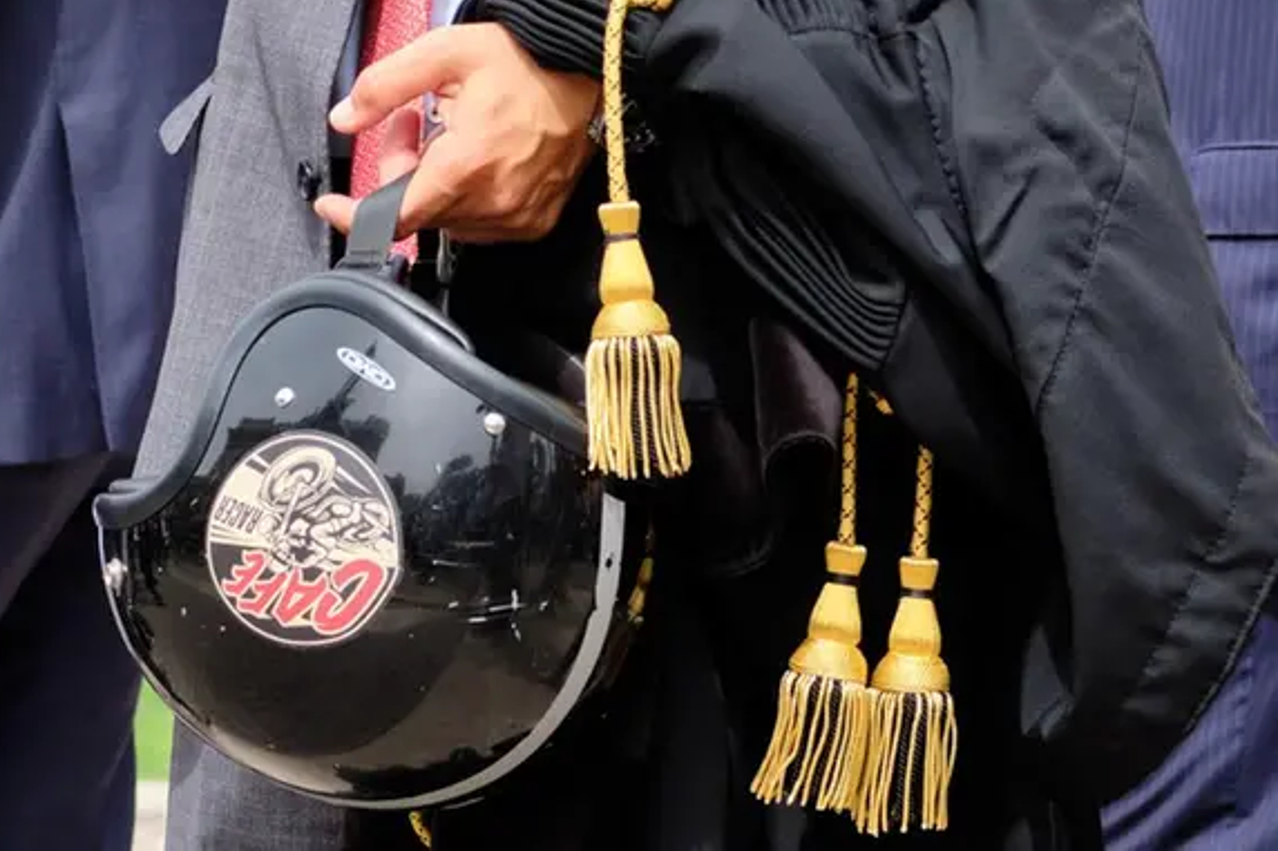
Prompt: what is distance of the black helmet near [378, 548] to the camera
Report lengths in m. No need to be exact.
Response: 1.5 m.

Prompt: Work out how far the tassel head near [633, 365] is from the camera's viewpoint. Report lengths in m. No need to be exact.
Response: 1.5 m.

Prompt: How far back from the lens is pixel [653, 693] in m? No need to be exact.
Response: 1.6 m.

Prompt: How far away from the viewer does pixel [970, 228] sit in m? No need to be exact.
Response: 1.5 m.

Prompt: Could you work out the distance between the black helmet near [378, 548] and pixel [970, 228] in m? No need to be exact.
Response: 0.3 m.

